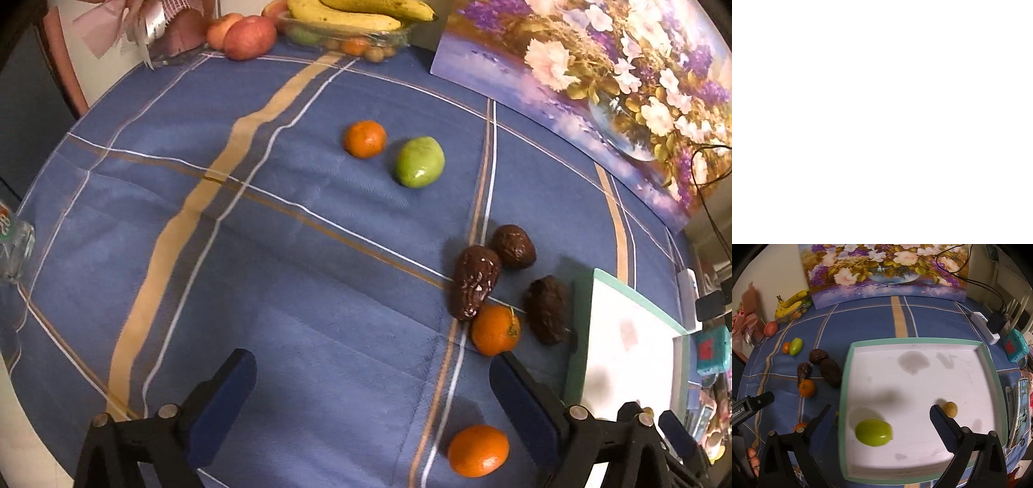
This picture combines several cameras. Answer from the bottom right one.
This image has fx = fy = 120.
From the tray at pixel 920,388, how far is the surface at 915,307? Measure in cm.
23.3 centimeters

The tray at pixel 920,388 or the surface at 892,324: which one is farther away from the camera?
The surface at 892,324

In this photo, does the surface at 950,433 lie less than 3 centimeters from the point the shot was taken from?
Nope

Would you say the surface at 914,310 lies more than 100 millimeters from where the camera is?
Yep

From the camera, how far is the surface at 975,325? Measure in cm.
24.7 centimeters

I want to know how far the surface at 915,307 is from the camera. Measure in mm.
279 millimeters

